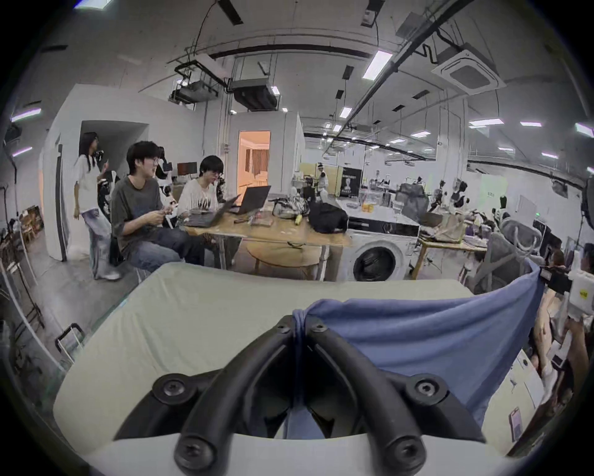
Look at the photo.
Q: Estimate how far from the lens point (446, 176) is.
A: Approximately 4.30 meters.
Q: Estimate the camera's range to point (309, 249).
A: Approximately 1.57 meters.
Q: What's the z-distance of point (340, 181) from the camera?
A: Approximately 6.86 meters.
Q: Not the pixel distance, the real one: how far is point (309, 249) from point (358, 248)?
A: Approximately 0.50 meters.
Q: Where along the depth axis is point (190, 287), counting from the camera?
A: Approximately 0.71 meters.
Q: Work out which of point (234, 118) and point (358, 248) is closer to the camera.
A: Point (358, 248).
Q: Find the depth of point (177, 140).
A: Approximately 3.68 meters.
